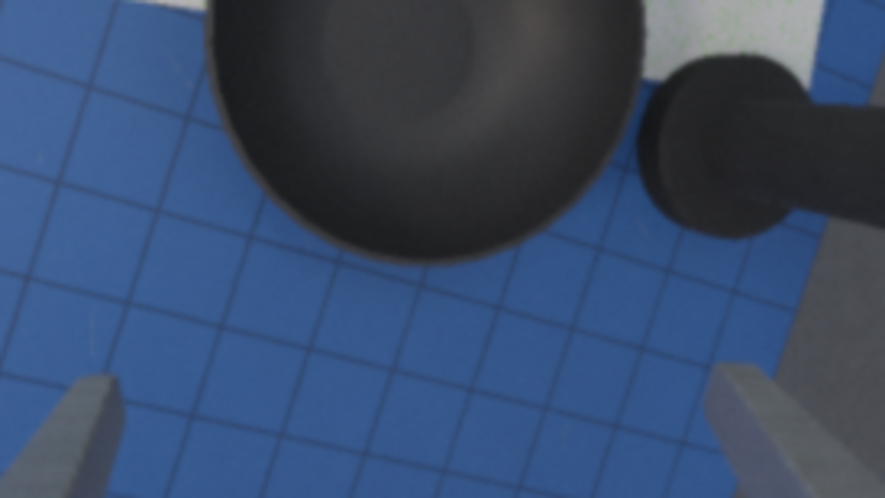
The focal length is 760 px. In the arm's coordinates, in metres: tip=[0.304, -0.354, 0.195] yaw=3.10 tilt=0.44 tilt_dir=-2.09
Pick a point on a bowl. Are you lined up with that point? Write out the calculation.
Bowl: pixel (424, 30)
Going straight down, the gripper lands at: (251, 181)
Error right in the picture ≈ 0.077 m
Error up in the picture ≈ 0.064 m
Picture right, in the arm's axes = (cos(yaw), sin(yaw)) = (cos(3.10), sin(3.10)) = (-0.999, 0.042)
Picture up, in the arm's axes = (-sin(yaw), cos(yaw)) = (-0.042, -0.999)
Move = error right × picture right + error up × picture up = 0.077 × (-0.999, 0.042) + 0.064 × (-0.042, -0.999) = (-0.080, -0.061) m
Goal = tip + move = (0.304, -0.354) + (-0.080, -0.061) = (0.224, -0.415) m
Distance to move = √((-0.080)² + (-0.061)²) = 0.101 m
Lined up (within 0.02 m)? 0.101 ≥ 0.02, so no
